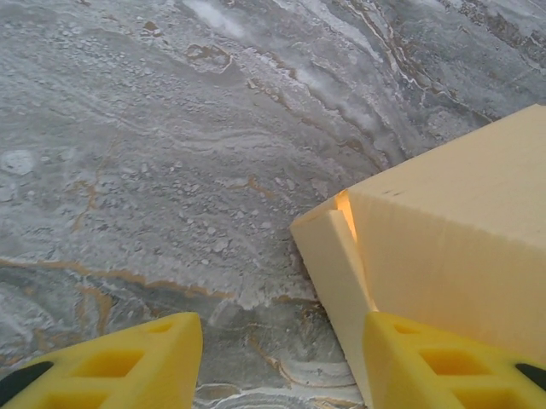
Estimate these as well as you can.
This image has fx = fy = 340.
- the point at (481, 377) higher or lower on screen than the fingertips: lower
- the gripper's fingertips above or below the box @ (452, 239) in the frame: below
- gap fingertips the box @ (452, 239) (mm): 52
